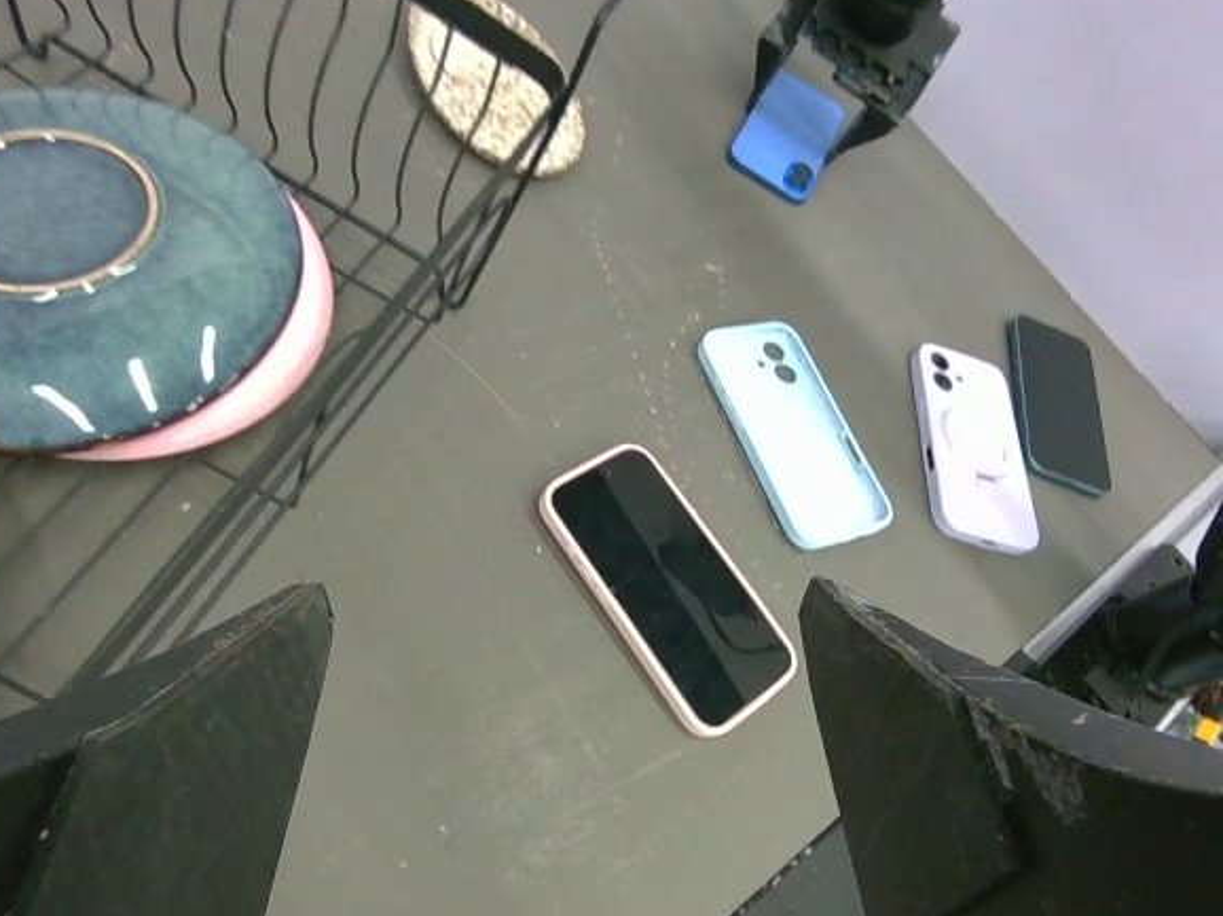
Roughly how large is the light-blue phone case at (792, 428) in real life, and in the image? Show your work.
Real span ~ 15.4 cm
Endpoints: (741, 325), (848, 539)
Span in the image = sqrt((848 - 741)**2 + (539 - 325)**2) = 239 px
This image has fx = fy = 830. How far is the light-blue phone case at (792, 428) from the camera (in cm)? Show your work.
Depth = focal length * real span / span in the image = 830 * 15.4 / 239 = 53.5 cm
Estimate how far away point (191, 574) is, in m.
0.36
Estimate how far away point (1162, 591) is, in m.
0.48
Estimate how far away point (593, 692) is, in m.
0.40
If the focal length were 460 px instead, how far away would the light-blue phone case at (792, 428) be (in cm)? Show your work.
Depth = focal length * real span / span in the image = 460 * 15.4 / 239 = 29.6 cm
